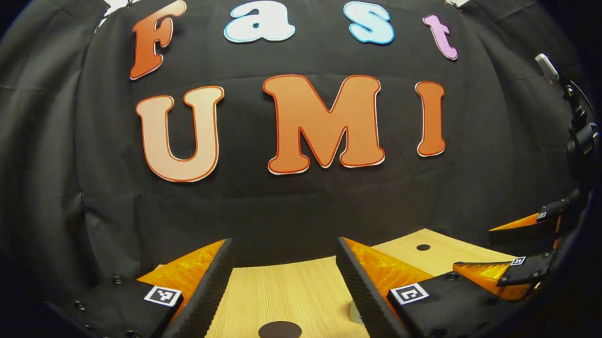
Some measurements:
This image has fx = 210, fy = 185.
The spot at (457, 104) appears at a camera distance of 679 millimeters.
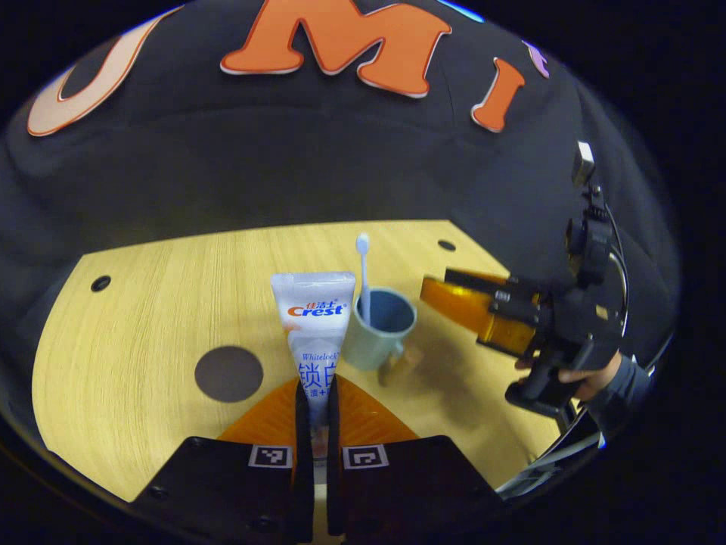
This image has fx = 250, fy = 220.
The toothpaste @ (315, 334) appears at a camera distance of 103 millimeters.
